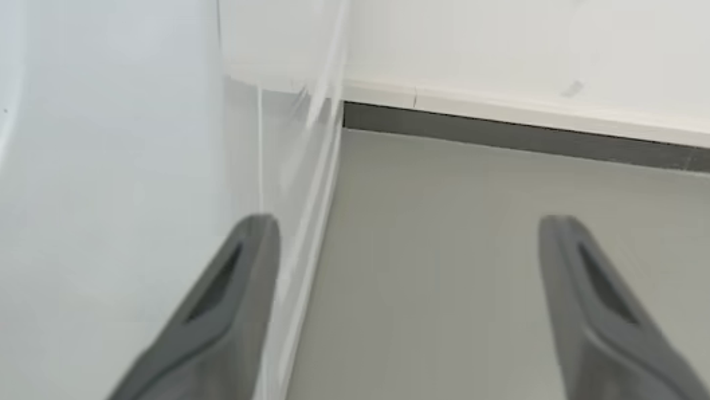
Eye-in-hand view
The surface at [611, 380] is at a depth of 8.2 cm.
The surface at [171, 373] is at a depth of 8.2 cm.
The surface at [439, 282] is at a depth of 74.0 cm.
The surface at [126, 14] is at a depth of 23.3 cm.
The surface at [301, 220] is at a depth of 54.1 cm.
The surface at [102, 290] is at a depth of 32.7 cm.
